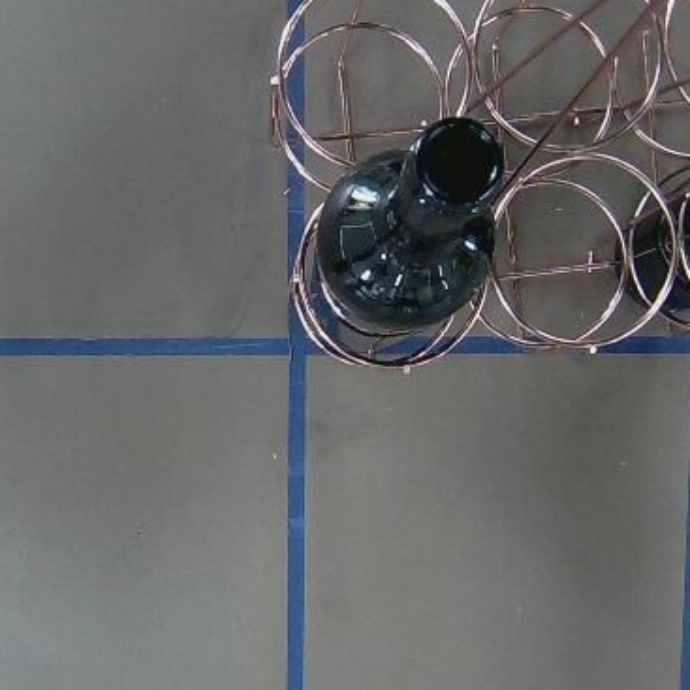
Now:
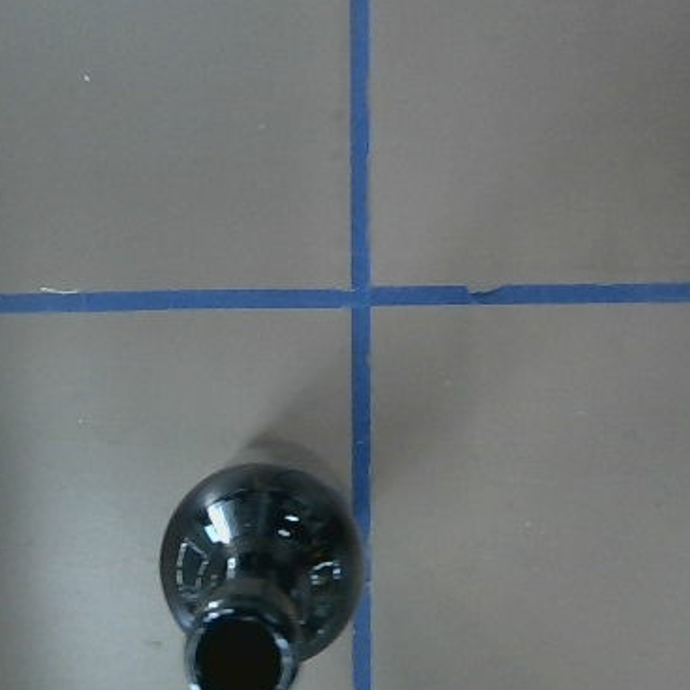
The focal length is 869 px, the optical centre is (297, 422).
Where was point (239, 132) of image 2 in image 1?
out of view
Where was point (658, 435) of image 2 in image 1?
[138, 471]
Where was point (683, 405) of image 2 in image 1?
[159, 444]
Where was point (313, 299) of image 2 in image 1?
out of view
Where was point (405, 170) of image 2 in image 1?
out of view
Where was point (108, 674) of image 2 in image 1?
out of view
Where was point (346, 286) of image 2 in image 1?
out of view
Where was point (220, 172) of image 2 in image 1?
out of view
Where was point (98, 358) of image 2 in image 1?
out of view
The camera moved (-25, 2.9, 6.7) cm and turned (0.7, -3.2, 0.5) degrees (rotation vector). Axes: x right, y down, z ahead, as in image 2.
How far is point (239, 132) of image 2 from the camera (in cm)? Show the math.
In image 1: out of view, so can't triangulate
Estimated depth ≈ 44.2 cm
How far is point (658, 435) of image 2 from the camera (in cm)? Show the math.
In image 1: (138, 471)
Lens distortion: small
Corrected for the turn = (138, 471) rotated by (-0.7, 3.2, -0.5) degrees = (188, 482)
Parallax in x = 188 - 658 = -470 px
Pixels from centre = 188 - 297 = -109 px
Depth = (focal length · move right - pixels from centre · move ahead) / parallax = (869 · (-25) - (-109) · 6.7) / (-470) = (-21725 - (-730.3)) / (-470) = -20994.7 / (-470) = 44.7 cm
